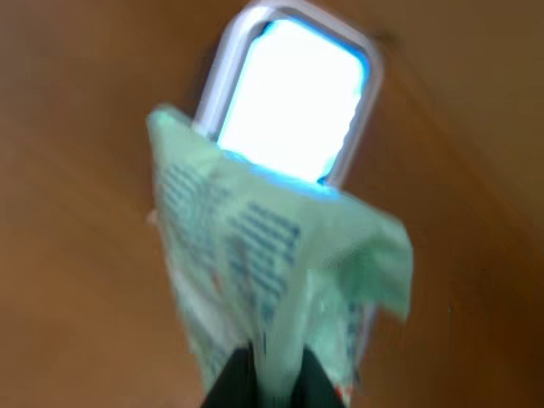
Input: Which of point (346,13) and point (281,343) is at the front, depth-wise?
a: point (346,13) b: point (281,343)
Output: b: point (281,343)
Input: How far back from the lens is point (317,32)?
a: 8.8 in b: 4.8 in c: 16.1 in d: 29.4 in
Output: a: 8.8 in
Input: How far is point (445,281) from me, looking through this camera?
a: 5.3 in b: 15.5 in c: 9.1 in
Output: b: 15.5 in
Input: In this picture, how far from the camera is point (522,247)?
a: 18.0 in b: 37.7 in c: 79.1 in
Output: a: 18.0 in
Input: At what distance from the camera does point (365,64) appear?
a: 43.0 in b: 9.5 in c: 20.2 in d: 91.8 in
Output: b: 9.5 in
Input: I want to know how far point (530,103) is from the camera.
a: 13.5 in b: 28.0 in
Output: a: 13.5 in
Input: Checking: how far is point (365,64) from point (346,13)?
a: 15.3 in b: 5.5 in c: 9.2 in
Output: b: 5.5 in
Input: How far apart are point (522,247) and point (530,103) in real space, point to point?
a: 14.6 in b: 7.1 in
Output: b: 7.1 in
